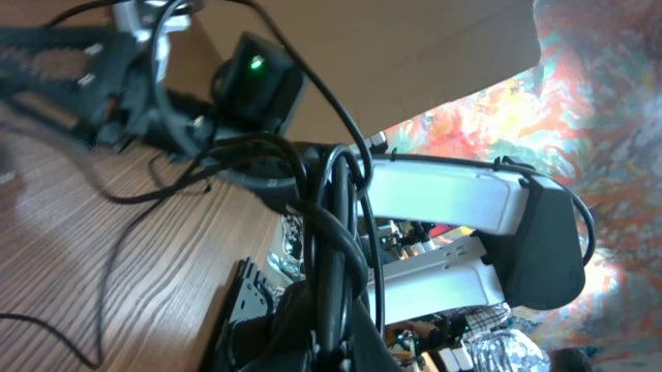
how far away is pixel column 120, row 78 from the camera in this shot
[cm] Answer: 21.8 centimeters
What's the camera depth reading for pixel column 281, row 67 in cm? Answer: 28.3 centimeters
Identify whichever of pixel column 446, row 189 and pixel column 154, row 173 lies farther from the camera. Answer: pixel column 154, row 173
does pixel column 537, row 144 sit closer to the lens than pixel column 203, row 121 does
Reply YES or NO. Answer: NO
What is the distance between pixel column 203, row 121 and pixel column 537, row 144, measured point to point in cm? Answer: 238.2 centimeters
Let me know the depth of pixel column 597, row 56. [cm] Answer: 191.6 centimeters
